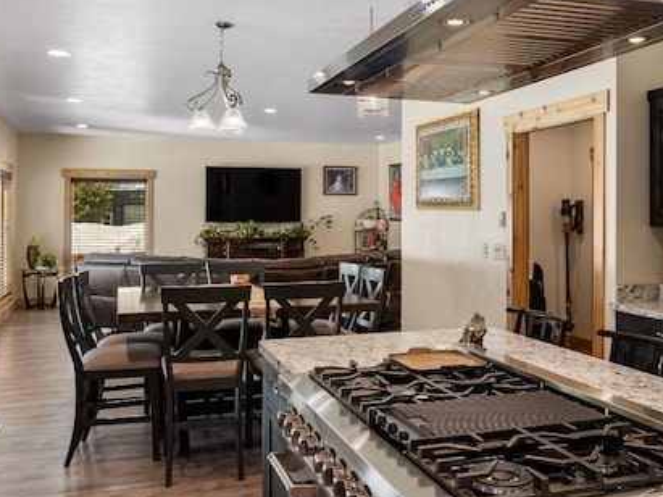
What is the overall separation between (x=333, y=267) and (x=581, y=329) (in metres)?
2.35

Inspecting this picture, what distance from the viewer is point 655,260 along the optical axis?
13.1ft

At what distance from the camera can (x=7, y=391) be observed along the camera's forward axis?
5.47 m

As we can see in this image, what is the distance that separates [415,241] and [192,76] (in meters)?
2.40

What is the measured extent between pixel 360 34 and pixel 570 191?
231 centimetres

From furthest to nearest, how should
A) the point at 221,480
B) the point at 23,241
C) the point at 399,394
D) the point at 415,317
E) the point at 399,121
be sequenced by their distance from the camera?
the point at 23,241
the point at 399,121
the point at 415,317
the point at 221,480
the point at 399,394

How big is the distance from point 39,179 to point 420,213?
708 centimetres

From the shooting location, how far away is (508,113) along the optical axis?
4779 millimetres

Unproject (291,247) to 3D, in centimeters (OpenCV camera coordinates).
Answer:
(-63, -1, 1146)

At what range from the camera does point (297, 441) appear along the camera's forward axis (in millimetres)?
1795

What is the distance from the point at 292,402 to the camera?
200 cm

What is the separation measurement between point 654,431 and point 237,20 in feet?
12.8

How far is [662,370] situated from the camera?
7.15 feet

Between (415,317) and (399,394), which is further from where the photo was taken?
(415,317)

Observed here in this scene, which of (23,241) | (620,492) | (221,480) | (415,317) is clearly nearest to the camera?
(620,492)

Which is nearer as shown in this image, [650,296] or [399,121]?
[650,296]

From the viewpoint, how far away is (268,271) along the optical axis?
652 centimetres

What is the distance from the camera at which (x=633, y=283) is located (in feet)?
12.9

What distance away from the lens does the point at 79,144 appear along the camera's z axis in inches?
435

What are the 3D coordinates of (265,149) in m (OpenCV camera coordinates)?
(-1.05, -1.59, 11.77)

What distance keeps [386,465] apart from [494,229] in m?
3.81

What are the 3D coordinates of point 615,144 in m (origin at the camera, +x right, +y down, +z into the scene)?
(1.54, -0.56, 3.88)

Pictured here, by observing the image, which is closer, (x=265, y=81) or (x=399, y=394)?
(x=399, y=394)
